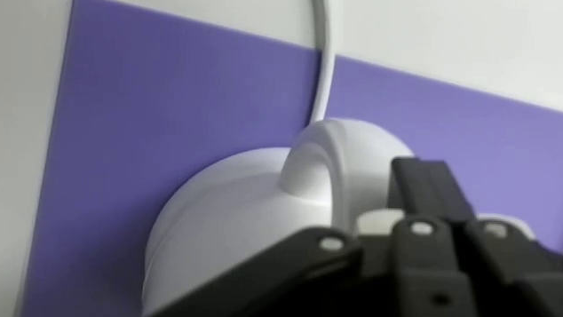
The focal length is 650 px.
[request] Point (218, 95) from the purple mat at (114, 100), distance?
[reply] Straight line: 4.9 cm.
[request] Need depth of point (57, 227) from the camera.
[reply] About 33.7 cm from the camera.
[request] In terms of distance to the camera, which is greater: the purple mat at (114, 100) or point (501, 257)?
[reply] The purple mat at (114, 100) is the more distant one.
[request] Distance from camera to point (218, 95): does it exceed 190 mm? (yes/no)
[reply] Yes.
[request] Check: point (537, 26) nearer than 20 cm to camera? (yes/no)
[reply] No.
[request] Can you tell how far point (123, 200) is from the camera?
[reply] Depth: 33.4 cm.
